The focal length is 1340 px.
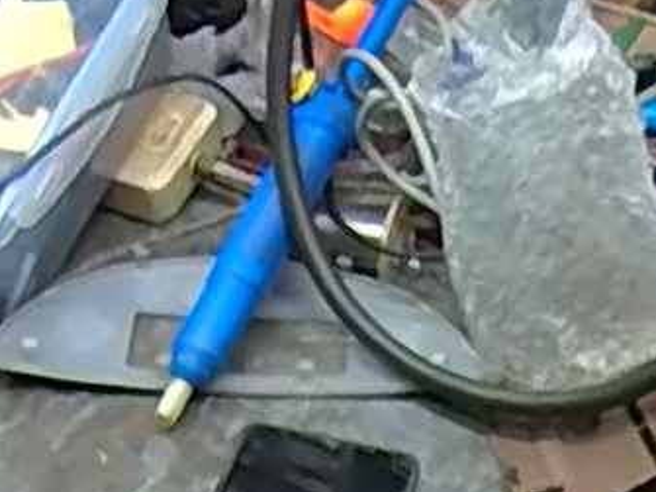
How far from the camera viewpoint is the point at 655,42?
2.522ft

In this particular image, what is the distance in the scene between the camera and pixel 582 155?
0.508 metres

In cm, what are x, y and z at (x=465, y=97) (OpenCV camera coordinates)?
(4.9, -5.3, 47.8)

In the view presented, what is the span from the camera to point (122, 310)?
25.21 inches

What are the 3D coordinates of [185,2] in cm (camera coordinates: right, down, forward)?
(-7.5, -12.7, 71.0)

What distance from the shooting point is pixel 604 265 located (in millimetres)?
555

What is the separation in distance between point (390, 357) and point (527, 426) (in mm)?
70

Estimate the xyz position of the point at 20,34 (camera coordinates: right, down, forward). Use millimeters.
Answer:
(-151, -104, 669)

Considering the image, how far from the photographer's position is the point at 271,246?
25.03 inches

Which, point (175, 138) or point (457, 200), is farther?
point (175, 138)

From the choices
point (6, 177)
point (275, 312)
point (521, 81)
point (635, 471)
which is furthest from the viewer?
point (275, 312)

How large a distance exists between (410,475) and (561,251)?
4.44 inches

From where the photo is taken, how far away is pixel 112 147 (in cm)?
69.0

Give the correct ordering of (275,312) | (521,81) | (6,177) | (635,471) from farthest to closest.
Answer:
(275,312)
(6,177)
(635,471)
(521,81)

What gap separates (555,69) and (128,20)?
246 millimetres

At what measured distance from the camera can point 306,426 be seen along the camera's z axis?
1.962ft

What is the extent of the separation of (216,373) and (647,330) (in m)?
0.190

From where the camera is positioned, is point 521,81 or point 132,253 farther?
point 132,253

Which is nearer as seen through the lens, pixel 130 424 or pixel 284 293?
pixel 130 424

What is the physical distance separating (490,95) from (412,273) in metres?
0.208

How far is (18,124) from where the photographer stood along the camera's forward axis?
26.43 inches

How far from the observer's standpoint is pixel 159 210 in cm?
70.0

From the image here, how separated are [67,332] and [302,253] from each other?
0.376 feet
